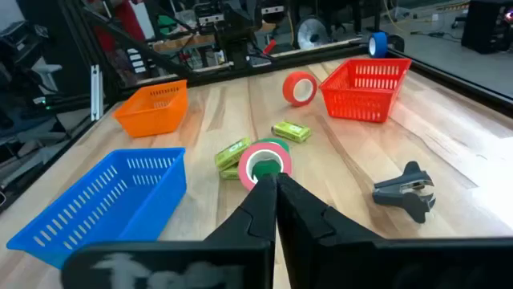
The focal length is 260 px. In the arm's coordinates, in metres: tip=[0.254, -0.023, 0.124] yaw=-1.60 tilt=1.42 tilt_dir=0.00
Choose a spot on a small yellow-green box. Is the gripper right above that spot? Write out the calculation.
Small yellow-green box: pixel (227, 157)
Where the gripper would land: below the image
Gap right in the image ≈ -0.069 m
Gap up in the image ≈ 0.203 m
Image right, in the arm's axes = (cos(yaw), sin(yaw)) = (cos(-1.60), sin(-1.60)) = (-0.029, -1.000)
Image up, in the arm's axes = (-sin(yaw), cos(yaw)) = (1.000, -0.029)
Move = gap right × image right + gap up × image up = -0.069 × (-0.029, -1.000) + 0.203 × (1.000, -0.029) = (0.205, 0.063) m
Target = tip + move = (0.254, -0.023) + (0.205, 0.063) = (0.459, 0.040) m
Length of the move = √(0.205² + 0.063²) = 0.214 m
Lined up (within 0.02 m)? 0.214 ≥ 0.02, so no
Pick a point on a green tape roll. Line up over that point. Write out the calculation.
Green tape roll: pixel (266, 167)
Where the gripper would land: below the image
Gap right in the image ≈ -0.019 m
Gap up in the image ≈ 0.179 m
Image right, in the arm's axes = (cos(yaw), sin(yaw)) = (cos(-1.60), sin(-1.60)) = (-0.029, -1.000)
Image up, in the arm's axes = (-sin(yaw), cos(yaw)) = (1.000, -0.029)
Move = gap right × image right + gap up × image up = -0.019 × (-0.029, -1.000) + 0.179 × (1.000, -0.029) = (0.180, 0.014) m
Target = tip + move = (0.254, -0.023) + (0.180, 0.014) = (0.434, -0.009) m
Length of the move = √(0.180² + 0.014²) = 0.181 m
Lined up already (within 0.02 m)? 0.181 ≥ 0.02, so no
